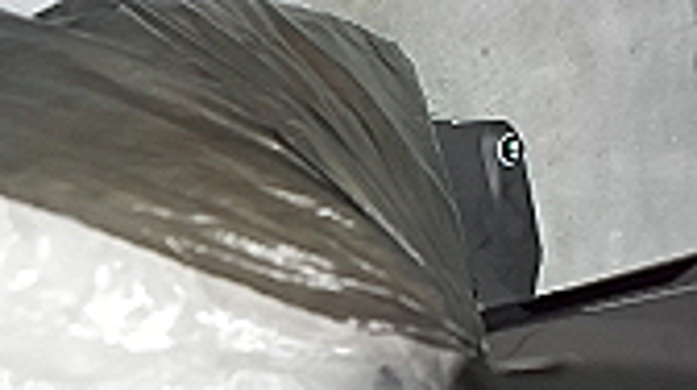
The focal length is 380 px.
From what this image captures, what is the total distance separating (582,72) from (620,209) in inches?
23.19

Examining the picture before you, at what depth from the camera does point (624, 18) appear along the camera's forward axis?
1432 millimetres

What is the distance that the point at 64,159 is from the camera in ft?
0.323

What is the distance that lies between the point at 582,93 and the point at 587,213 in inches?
17.02

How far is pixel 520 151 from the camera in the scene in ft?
2.116

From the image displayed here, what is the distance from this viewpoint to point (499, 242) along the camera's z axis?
2.050 ft

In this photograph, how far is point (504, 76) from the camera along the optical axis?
1093 mm

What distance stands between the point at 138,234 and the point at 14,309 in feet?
0.107

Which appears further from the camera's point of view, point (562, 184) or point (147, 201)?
point (562, 184)

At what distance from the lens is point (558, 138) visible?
4.118 ft

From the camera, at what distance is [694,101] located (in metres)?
1.833

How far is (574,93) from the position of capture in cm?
128.8

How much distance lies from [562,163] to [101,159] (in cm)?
141.9

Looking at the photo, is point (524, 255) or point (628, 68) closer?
point (524, 255)

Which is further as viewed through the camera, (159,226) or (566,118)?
(566,118)

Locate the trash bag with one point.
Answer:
[271,134]

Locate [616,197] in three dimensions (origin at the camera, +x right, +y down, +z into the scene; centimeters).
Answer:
(105.6, 0.7, 148.3)

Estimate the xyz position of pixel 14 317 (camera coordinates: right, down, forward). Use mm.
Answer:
(-81, 30, 91)
